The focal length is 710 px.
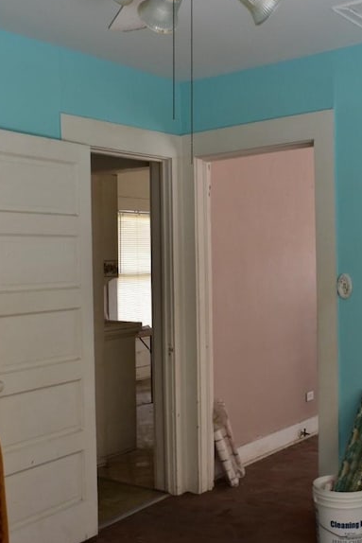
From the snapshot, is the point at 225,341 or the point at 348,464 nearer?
the point at 348,464

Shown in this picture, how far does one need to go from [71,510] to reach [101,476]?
53.3 inches

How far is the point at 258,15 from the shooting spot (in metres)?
2.04

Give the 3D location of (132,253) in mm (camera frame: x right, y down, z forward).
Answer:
(-584, -212, 8525)

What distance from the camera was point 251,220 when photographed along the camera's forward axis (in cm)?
529

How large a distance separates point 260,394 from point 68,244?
230 centimetres

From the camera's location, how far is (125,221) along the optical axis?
8423 mm

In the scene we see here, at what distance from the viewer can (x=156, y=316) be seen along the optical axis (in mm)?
4572

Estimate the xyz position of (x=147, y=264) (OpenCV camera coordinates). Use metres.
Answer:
(-0.41, -0.09, 8.75)

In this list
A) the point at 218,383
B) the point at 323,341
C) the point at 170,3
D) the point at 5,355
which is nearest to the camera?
the point at 170,3

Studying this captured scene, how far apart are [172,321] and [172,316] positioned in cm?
3

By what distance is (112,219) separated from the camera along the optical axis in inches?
227

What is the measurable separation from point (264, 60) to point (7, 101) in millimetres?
1516

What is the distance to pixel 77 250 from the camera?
12.2ft

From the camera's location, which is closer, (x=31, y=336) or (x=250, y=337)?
(x=31, y=336)

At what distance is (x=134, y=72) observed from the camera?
4234mm

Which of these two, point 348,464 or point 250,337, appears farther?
point 250,337

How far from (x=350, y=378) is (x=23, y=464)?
5.92 ft

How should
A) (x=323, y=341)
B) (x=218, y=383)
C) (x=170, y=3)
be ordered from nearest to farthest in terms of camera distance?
(x=170, y=3), (x=323, y=341), (x=218, y=383)

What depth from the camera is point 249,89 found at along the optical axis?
14.0 ft

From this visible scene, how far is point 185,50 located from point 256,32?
1.47 feet

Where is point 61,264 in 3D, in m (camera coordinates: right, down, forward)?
(-0.62, -0.04, 3.64)

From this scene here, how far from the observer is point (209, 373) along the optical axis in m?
4.55
